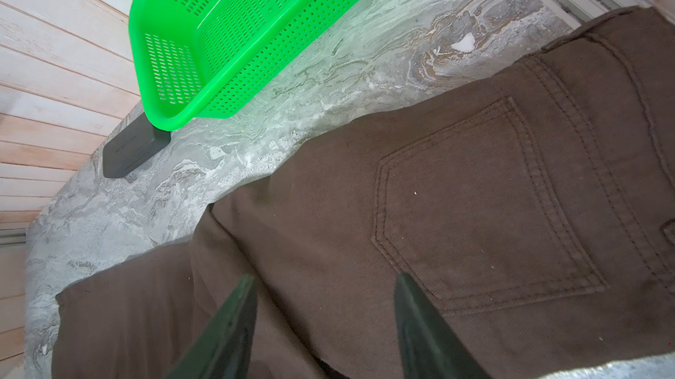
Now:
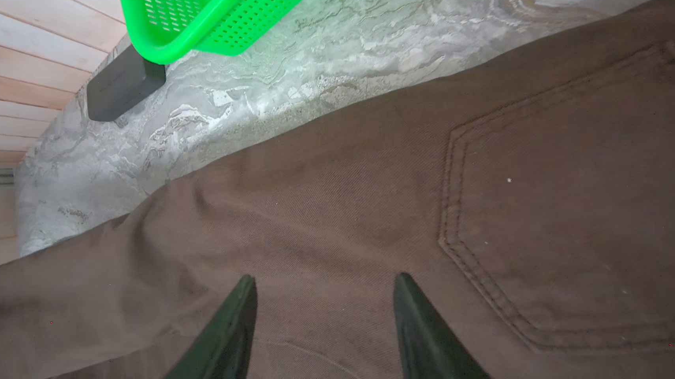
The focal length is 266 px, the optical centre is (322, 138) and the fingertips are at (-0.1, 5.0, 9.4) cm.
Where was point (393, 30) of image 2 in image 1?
[343, 94]
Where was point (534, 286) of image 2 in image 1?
[436, 267]
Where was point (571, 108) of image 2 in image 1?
[452, 142]
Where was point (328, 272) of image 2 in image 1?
[308, 272]
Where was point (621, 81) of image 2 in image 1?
[482, 123]
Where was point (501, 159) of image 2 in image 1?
[410, 179]
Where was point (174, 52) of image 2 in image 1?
[180, 121]
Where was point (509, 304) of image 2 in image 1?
[419, 282]
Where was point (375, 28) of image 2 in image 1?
[331, 94]
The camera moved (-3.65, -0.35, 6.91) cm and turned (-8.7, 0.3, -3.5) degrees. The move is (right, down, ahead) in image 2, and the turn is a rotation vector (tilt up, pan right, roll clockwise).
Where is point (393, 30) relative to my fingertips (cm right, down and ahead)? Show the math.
In image 1: (343, 94)
Lens distortion: small
Without the rotation = (343, 94) rotated by (8.7, -0.3, 3.5) degrees = (346, 53)
Disparity in x = 346 - 393 = -47 px
Pixels from centre = 346 - 322 = 24 px
Depth = (focal length * move right - pixels from centre * move ahead) / disparity = (266 * (-3.65) - 24 * 6.91) / (-47) = (-970.9 - 165.84) / (-47) = -1136.74 / (-47) = 24.2 cm
Right of the camera ~ 6.4 cm
Down from the camera ~ -9.3 cm
From the fingertips = (right, down, depth) - fingertips = (6.4, -9.3, 24.2) - (-0.1, 5.0, 9.4) = (6.5, -14.3, 14.8) cm
Is that point where the fingertips would close? no
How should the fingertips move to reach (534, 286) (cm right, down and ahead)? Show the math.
In image 1: (436, 267)
Lens distortion: small
Without the rotation = (436, 267) rotated by (8.7, -0.3, 3.5) degrees = (421, 226)
Disparity in x = 421 - 534 = -113 px
Pixels from centre = 421 - 322 = 99 px
Depth = (focal length * move right - pixels from centre * move ahead) / disparity = (266 * (-3.65) - 99 * 6.91) / (-113) = (-970.9 - 684.09) / (-113) = -1654.99 / (-113) = 14.6 cm
Right of the camera ~ 11.7 cm
Down from the camera ~ 7.6 cm
From the fingertips = (right, down, depth) - fingertips = (11.7, 7.6, 14.6) - (-0.1, 5.0, 9.4) = (11.8, 2.6, 5.2) cm
Is that point where the fingertips would close? no
